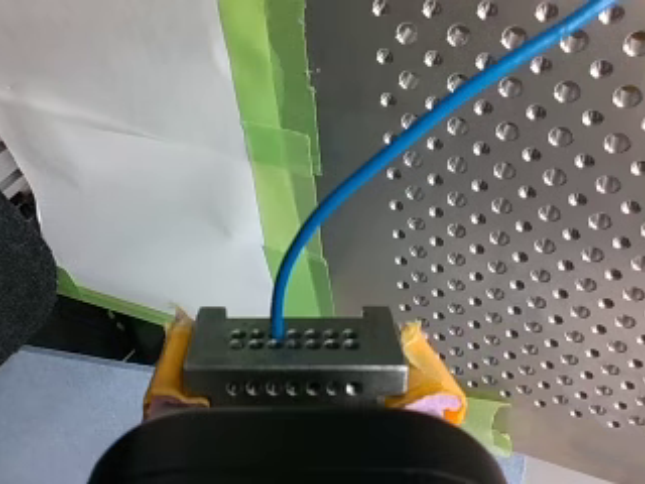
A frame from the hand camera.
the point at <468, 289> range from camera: 33 cm.
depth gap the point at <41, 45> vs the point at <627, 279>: 8 cm.
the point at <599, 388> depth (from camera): 35 cm.
